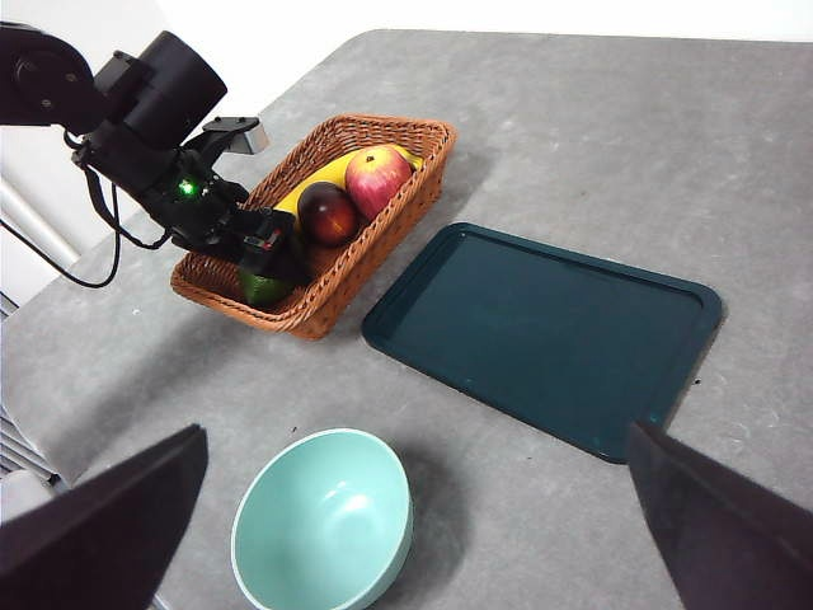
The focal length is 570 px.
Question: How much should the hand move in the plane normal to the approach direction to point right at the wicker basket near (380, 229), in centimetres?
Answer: left: 3.3 / down: 5.3

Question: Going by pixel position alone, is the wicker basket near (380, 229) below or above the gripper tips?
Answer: above

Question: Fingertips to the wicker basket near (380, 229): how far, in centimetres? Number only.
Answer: 40.8

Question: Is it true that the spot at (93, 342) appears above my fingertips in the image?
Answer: yes

